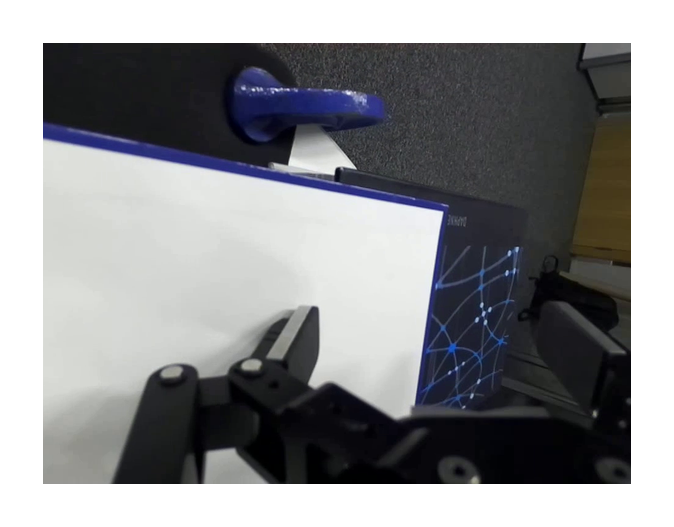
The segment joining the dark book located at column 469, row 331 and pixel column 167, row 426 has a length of 219 millimeters.
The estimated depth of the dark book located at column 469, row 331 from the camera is 269 millimeters.
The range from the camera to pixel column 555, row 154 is 2693 millimeters.
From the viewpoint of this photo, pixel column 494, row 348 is 306 millimeters away.
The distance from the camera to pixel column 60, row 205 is 98 millimeters.
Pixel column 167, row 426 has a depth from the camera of 86 millimeters.
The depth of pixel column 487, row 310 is 285 millimeters.
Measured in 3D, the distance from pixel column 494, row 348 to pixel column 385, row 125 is 1235 millimeters.
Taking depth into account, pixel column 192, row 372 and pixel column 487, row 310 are 228 millimeters apart.
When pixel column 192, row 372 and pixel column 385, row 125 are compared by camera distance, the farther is pixel column 385, row 125.
